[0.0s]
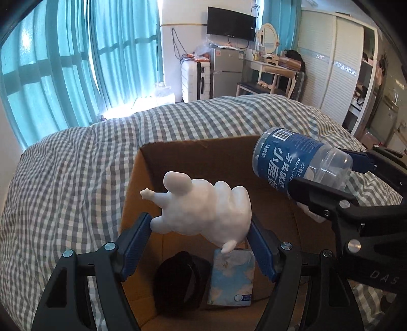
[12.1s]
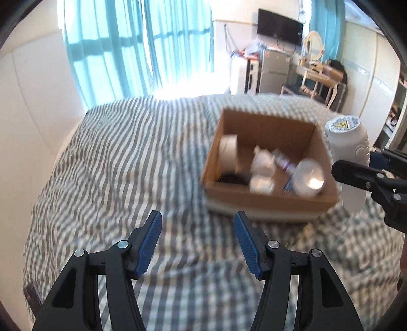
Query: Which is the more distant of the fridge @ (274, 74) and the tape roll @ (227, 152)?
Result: the fridge
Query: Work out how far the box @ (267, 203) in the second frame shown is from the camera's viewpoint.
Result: about 193 millimetres
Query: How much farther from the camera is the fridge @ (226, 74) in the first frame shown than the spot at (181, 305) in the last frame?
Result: 1442 millimetres
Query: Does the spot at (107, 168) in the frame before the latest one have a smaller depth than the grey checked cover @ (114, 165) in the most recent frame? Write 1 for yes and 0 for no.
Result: 1
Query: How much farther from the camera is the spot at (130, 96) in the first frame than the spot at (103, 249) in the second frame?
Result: 1652 millimetres
